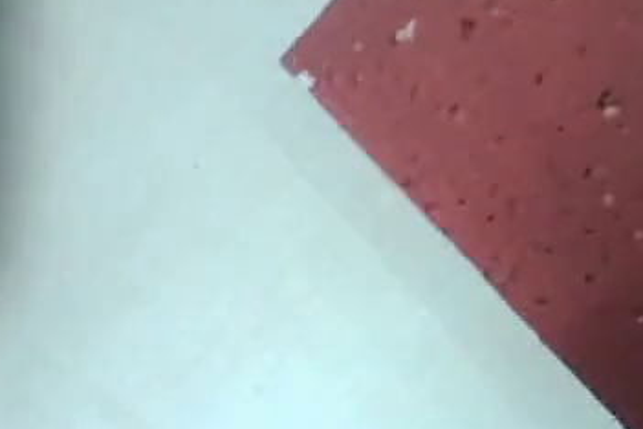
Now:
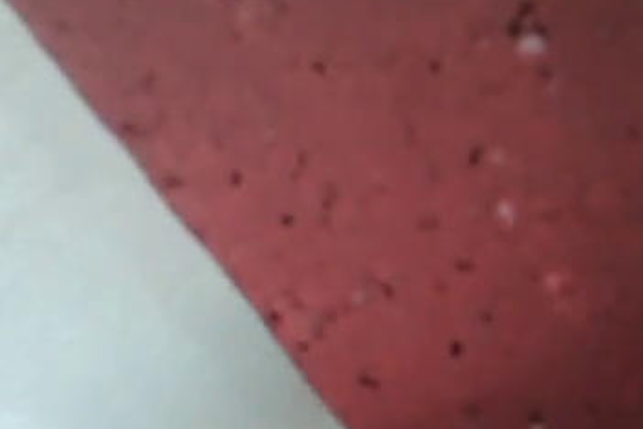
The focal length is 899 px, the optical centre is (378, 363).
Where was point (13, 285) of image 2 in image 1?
[383, 225]
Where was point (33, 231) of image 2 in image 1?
[393, 189]
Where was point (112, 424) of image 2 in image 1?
[449, 309]
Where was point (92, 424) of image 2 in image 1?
[436, 310]
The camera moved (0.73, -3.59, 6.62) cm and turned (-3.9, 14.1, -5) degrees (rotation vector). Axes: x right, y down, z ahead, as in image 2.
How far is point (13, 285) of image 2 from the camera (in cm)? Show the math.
Match in image 1: (383, 225)
Lens distortion: small
With the camera's turn undone = (383, 225) rotated by (3.9, -14.1, 5) degrees = (172, 148)
Disparity in x = 172 − 13 = 159 px
Pixels from centre = 172 − 378 = -206 px
Depth = (focal length × move right − pixels from centre × move ahead) / disparity = (899 × 0.73 − (-206) × 6.62) / 159 = (656.27 − (-1363.72)) / 159 = 2019.99 / 159 = 12.7 cm
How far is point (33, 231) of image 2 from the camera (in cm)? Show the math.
Match in image 1: (393, 189)
Lens distortion: small
With the camera's turn undone = (393, 189) rotated by (3.9, -14.1, 5) degrees = (185, 111)
Disparity in x = 185 − 33 = 152 px
Pixels from centre = 185 − 378 = -193 px
Depth = (focal length × move right − pixels from centre × move ahead) / disparity = (899 × 0.73 − (-193) × 6.62) / 152 = (656.27 − (-1277.66)) / 152 = 1933.93 / 152 = 12.7 cm
